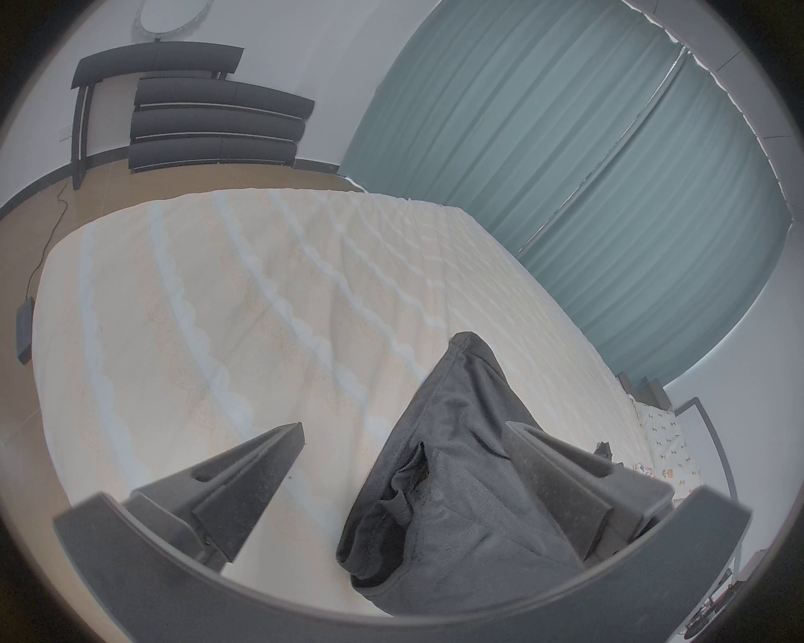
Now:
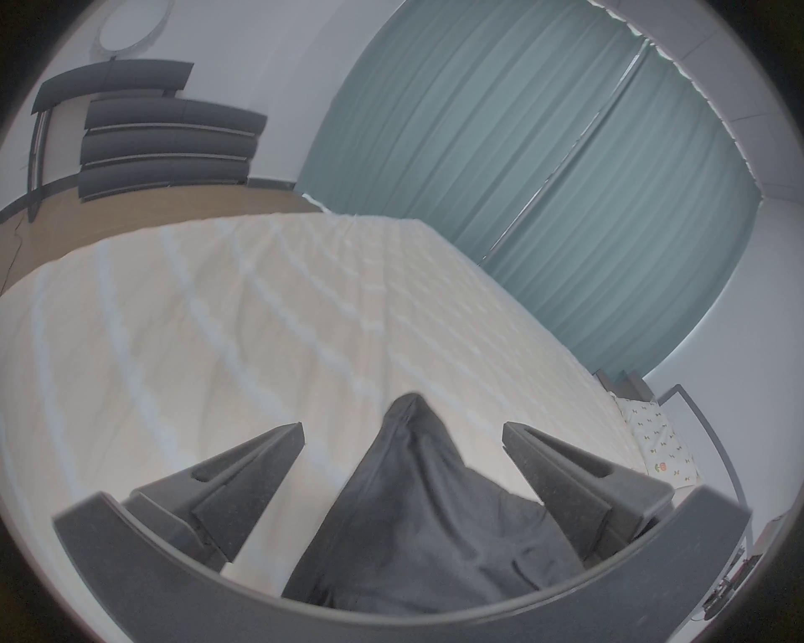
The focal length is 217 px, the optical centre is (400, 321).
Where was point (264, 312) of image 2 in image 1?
[358, 262]
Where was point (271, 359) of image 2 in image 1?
[368, 293]
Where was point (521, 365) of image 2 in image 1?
[547, 343]
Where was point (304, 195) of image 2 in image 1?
[347, 178]
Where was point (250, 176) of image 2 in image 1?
[297, 157]
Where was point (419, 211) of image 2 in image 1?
[459, 200]
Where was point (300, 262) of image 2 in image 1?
[376, 231]
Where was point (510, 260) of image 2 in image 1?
[544, 254]
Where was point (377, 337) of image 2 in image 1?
[438, 293]
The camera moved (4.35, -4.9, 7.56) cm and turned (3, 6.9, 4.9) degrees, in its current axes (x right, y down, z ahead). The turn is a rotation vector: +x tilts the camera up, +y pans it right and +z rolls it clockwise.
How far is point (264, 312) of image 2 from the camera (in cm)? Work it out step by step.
Match in image 1: (358, 262)
Lens distortion: too large to triangulate
Estimated depth ~ 20.0 cm
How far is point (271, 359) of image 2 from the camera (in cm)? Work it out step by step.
Match in image 1: (368, 293)
Lens distortion: too large to triangulate
Estimated depth ~ 17.4 cm
